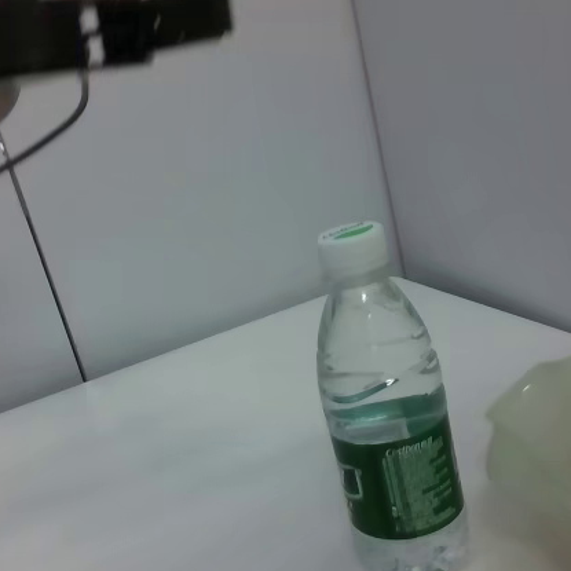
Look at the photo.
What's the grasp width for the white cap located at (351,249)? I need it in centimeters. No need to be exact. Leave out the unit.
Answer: 3
